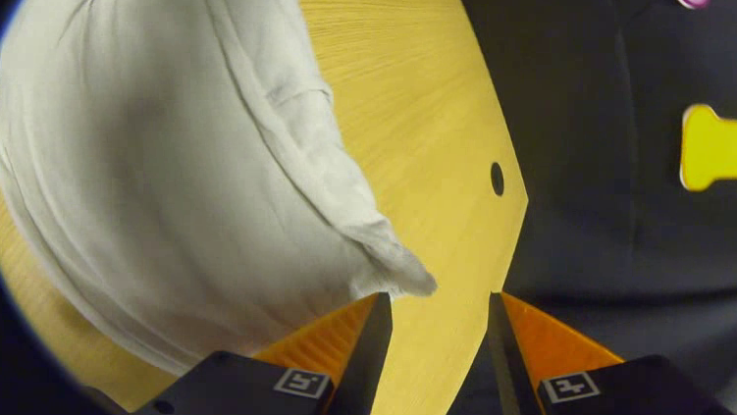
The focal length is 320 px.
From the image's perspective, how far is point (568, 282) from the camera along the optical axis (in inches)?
22.18

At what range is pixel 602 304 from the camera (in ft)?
1.704

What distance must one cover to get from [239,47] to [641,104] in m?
0.496

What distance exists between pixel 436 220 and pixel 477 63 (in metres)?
0.312

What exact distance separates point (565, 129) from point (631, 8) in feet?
0.845

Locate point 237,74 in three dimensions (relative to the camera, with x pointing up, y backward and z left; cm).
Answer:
(7.8, -15.0, 7.7)

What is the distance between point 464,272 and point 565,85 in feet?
1.158

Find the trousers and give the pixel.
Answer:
(156,125)

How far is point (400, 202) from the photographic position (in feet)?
0.900

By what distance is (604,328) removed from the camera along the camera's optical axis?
0.489 meters

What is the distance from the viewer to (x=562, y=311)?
1.834 feet

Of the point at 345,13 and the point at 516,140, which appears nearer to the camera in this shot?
the point at 345,13

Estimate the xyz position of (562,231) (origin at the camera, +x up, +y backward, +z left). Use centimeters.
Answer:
(-6.8, -55.9, -39.3)

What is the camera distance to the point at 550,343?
0.293ft

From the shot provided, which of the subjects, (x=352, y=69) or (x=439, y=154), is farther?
(x=439, y=154)

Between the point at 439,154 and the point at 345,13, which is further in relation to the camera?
the point at 439,154

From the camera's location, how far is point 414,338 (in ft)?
0.890

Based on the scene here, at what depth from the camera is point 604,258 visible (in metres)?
0.513
